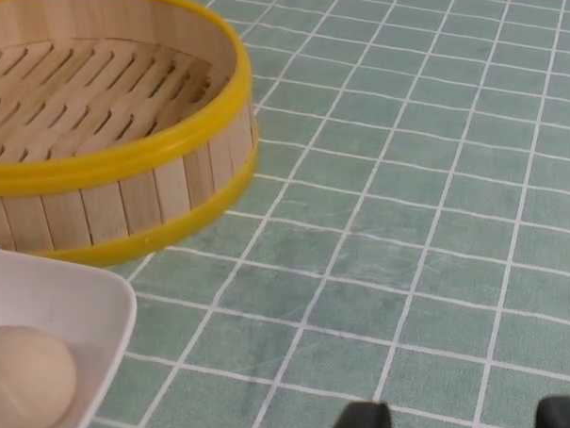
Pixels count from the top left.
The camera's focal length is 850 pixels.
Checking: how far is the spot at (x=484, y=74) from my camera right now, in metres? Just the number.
0.648

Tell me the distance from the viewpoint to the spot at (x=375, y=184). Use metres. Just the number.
0.538

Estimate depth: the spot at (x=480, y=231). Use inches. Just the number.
19.5

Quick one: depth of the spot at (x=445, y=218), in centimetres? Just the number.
50.7

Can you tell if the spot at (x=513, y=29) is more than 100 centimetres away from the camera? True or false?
false

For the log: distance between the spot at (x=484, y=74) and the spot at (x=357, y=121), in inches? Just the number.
4.8

